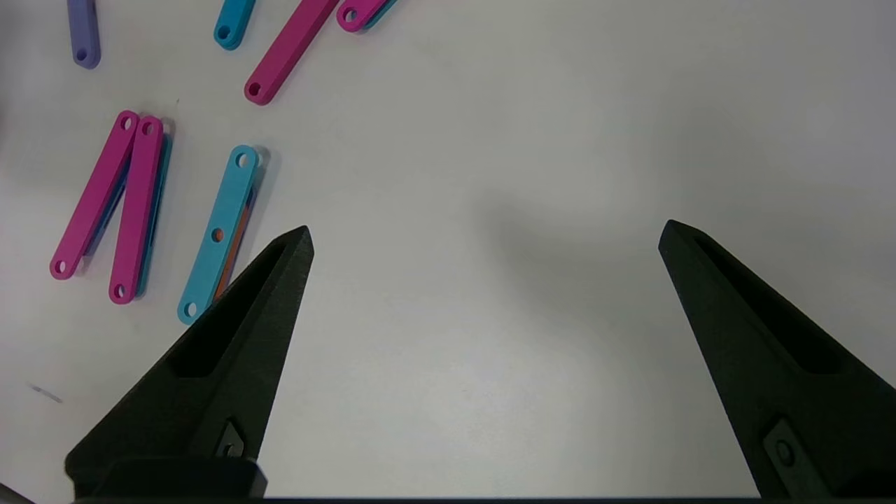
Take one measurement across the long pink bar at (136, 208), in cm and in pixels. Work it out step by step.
Actual span ~ 12.9 cm
Edge pixels: (121, 304), (152, 116)
Span in pixels = sqrt((152 - 121)**2 + (304 - 116)**2) = 191 px
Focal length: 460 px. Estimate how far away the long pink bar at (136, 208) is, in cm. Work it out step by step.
Distance from the camera = focal length * actual span / span in pixels = 460 * 12.9 / 191 = 31.1 cm
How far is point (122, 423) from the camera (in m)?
0.068
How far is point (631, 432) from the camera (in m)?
0.227
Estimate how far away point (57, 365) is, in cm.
32.8
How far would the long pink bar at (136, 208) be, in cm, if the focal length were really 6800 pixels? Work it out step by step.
Distance from the camera = focal length * actual span / span in pixels = 6800 * 12.9 / 191 = 459.3 cm
